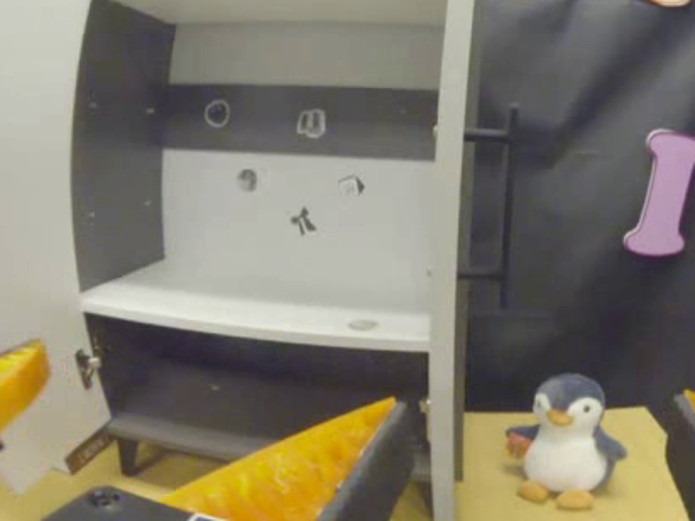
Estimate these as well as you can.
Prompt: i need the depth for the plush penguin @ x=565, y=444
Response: That's 74.9 cm.

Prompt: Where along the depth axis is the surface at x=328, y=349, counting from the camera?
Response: Maybe 89.9 cm.

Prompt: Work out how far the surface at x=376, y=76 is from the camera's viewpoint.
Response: The camera is 76.8 cm from the surface at x=376, y=76.

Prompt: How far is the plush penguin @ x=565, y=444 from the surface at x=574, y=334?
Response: Somewhere around 37.8 cm.

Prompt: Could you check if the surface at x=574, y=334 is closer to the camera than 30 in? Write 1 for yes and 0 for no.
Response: 0

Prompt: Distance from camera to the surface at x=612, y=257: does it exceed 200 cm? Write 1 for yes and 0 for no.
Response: 0

